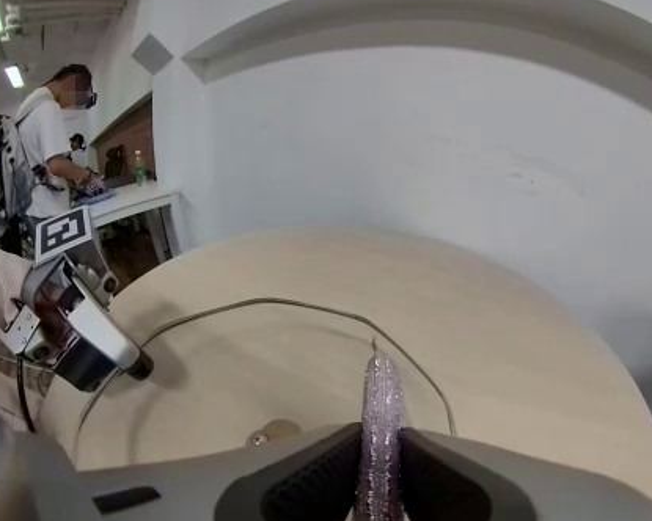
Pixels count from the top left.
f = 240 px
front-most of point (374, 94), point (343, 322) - point (343, 322)
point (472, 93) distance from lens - 547 millimetres
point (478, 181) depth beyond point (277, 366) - 327 millimetres
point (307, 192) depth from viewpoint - 1028 millimetres
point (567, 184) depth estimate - 439 millimetres
